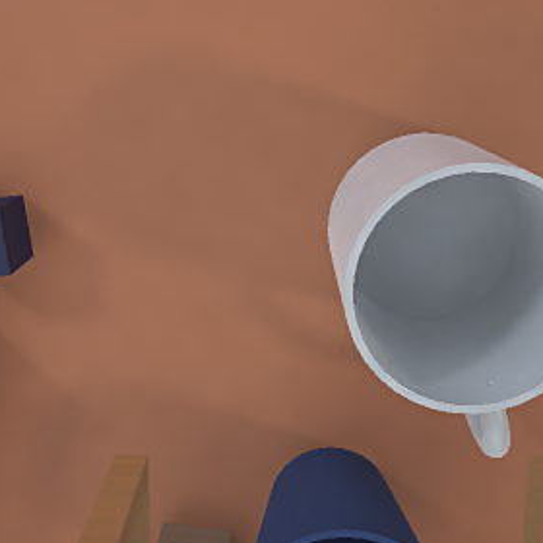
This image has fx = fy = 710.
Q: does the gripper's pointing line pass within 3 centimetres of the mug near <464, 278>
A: nope
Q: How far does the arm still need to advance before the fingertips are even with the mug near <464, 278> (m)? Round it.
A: approx. 0.20 metres
